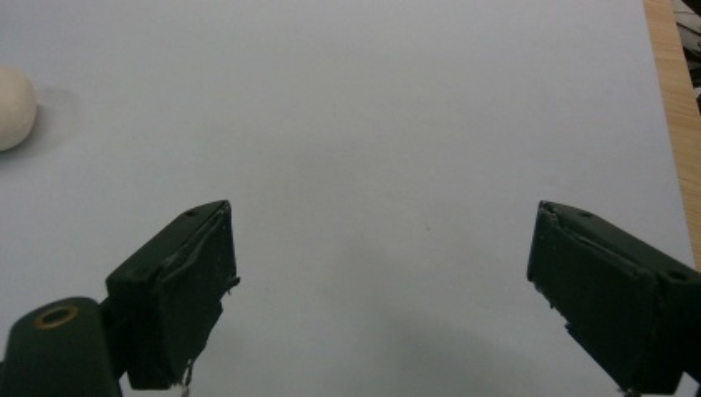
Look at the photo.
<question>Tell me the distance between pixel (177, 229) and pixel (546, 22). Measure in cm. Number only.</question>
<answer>29.8</answer>
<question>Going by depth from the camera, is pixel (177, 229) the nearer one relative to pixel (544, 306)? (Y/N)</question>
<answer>Y</answer>
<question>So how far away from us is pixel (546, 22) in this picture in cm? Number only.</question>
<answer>26.7</answer>
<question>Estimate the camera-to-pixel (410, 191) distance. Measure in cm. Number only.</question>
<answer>17.9</answer>
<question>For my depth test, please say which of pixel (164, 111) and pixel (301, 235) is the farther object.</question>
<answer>pixel (164, 111)</answer>
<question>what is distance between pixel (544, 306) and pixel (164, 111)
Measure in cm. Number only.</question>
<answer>21.2</answer>
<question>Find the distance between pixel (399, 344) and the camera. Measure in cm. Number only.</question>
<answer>14.0</answer>
